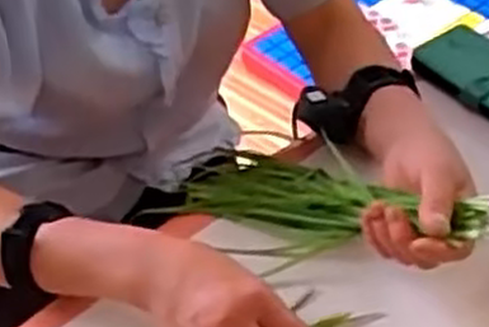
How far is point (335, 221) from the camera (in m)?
0.661
